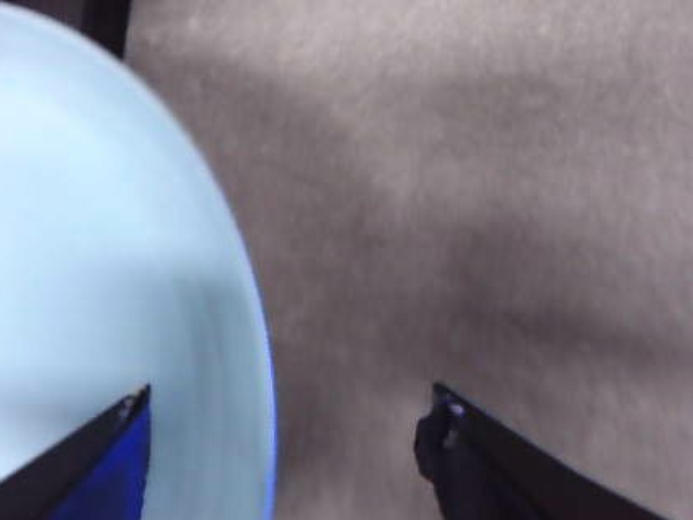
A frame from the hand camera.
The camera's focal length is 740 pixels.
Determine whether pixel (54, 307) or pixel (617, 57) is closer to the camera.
Pixel (54, 307)
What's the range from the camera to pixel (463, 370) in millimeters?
Approx. 232mm
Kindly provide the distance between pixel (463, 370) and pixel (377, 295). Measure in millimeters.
Approx. 37mm
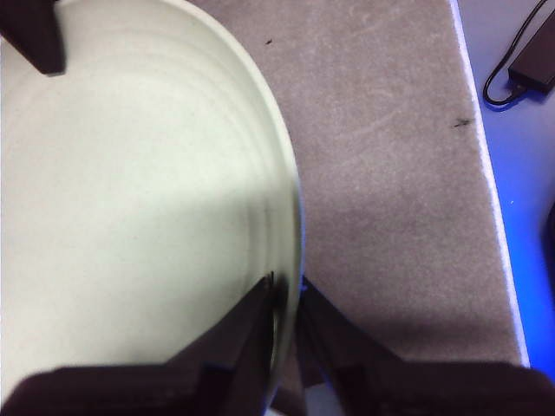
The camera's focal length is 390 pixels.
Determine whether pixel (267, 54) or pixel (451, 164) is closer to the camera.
Pixel (451, 164)
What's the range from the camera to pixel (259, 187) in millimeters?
Approx. 150mm
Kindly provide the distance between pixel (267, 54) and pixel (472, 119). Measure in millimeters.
Approx. 163mm
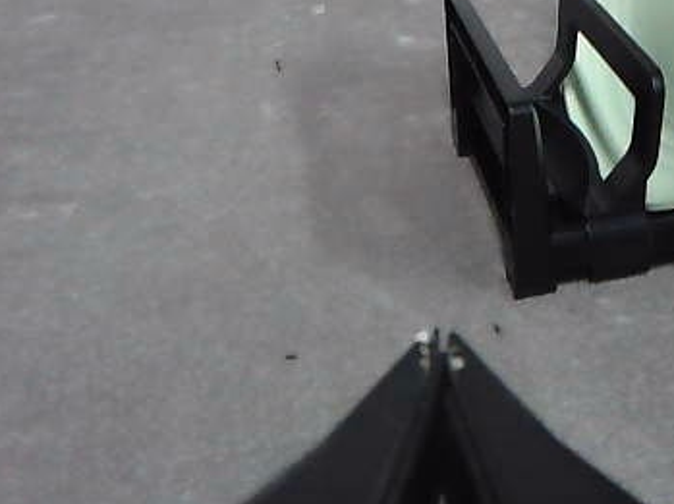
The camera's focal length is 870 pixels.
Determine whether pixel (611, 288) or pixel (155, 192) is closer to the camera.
Pixel (611, 288)
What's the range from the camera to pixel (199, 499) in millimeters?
Approx. 281mm
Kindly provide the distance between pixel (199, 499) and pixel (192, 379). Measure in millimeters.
Approx. 52mm
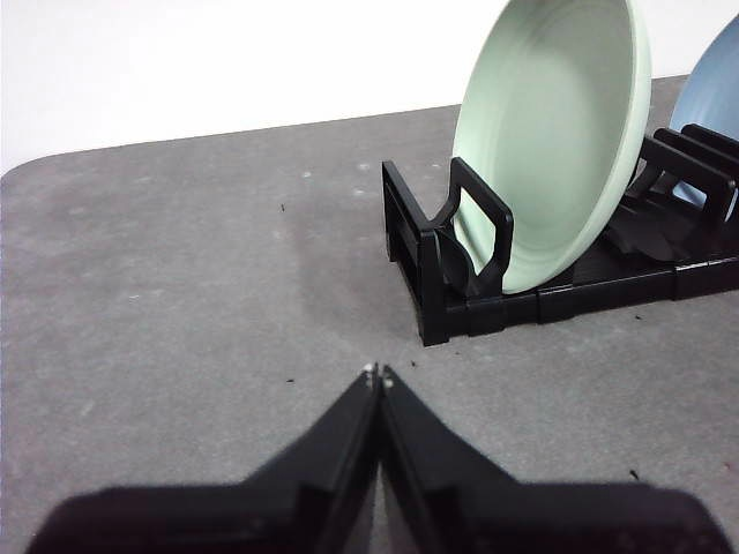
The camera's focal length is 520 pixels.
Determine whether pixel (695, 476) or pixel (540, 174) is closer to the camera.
Pixel (695, 476)
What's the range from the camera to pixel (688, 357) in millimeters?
Approx. 304mm
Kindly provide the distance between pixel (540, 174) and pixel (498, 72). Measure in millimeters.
Approx. 95mm
